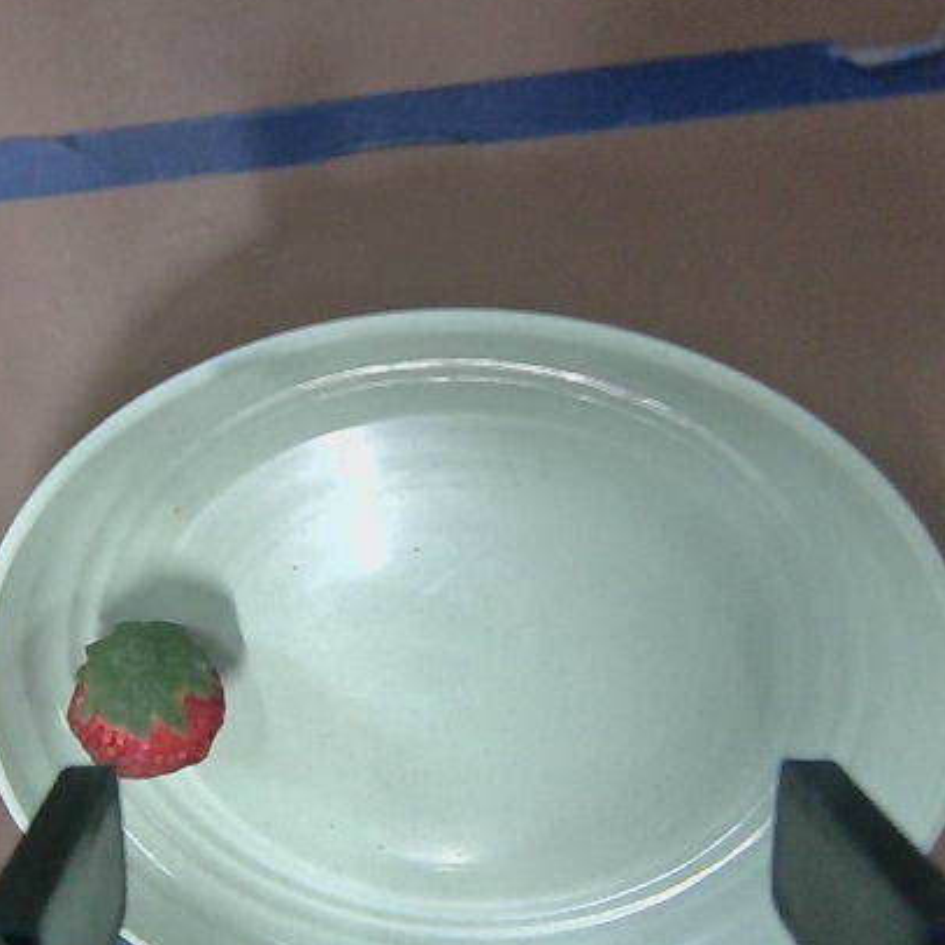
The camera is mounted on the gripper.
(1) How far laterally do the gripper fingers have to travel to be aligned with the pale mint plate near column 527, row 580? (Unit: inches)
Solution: 0.7 inches to the right
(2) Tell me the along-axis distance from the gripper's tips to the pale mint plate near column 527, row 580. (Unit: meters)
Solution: around 0.061 meters
